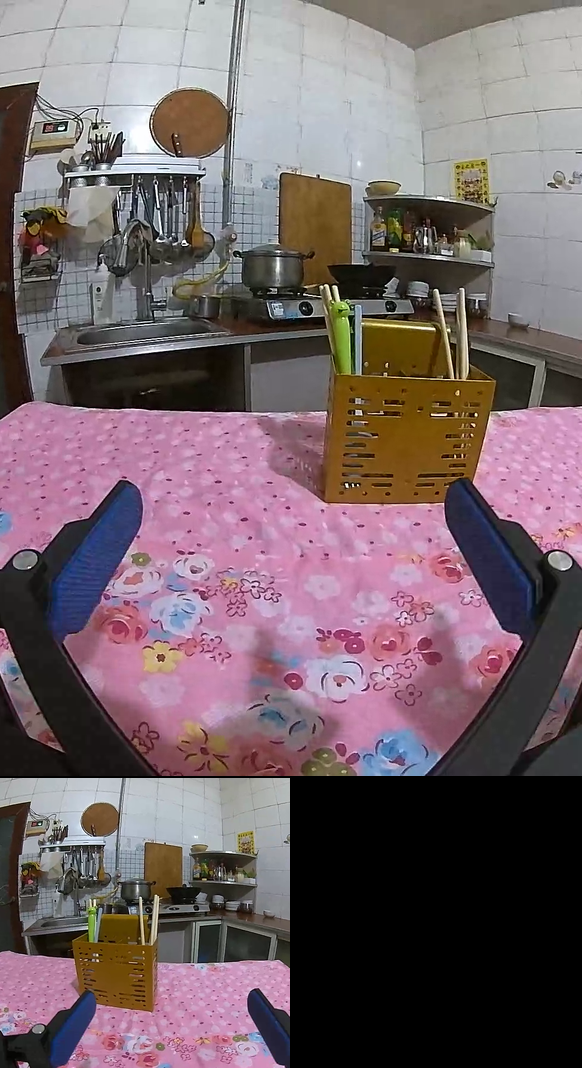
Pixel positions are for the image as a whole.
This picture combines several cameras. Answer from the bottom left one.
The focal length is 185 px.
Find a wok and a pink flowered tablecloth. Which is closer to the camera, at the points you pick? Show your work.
Wok: pixel (183, 891), depth: about 151.4 cm
Pink flowered tablecloth: pixel (215, 994), depth: about 37.8 cm
Comparison: 37.8 < 151.4
Closer to the camera: pink flowered tablecloth
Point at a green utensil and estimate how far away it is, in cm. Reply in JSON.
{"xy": [91, 922], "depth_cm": 35.3}
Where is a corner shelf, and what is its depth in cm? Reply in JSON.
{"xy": [224, 869], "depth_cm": 177.7}
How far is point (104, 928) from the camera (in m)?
0.365
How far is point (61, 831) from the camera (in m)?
1.183
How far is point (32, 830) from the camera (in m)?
1.046
